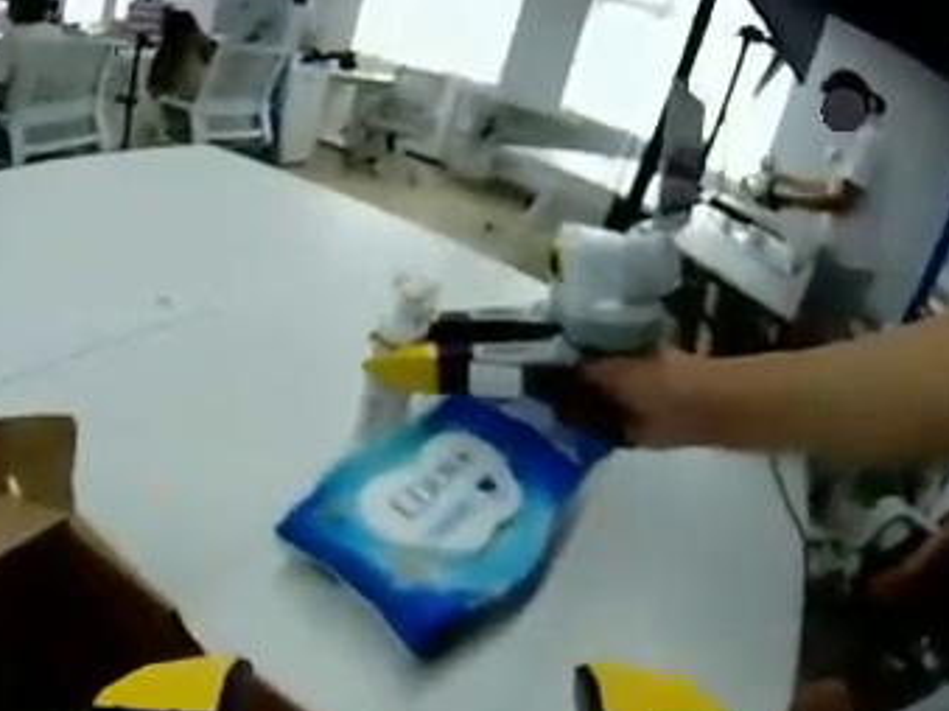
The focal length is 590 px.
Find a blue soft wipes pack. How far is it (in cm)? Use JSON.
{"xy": [435, 522], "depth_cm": 32.0}
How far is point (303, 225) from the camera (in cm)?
78.2
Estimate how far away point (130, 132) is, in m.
2.66
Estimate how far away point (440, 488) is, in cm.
34.2
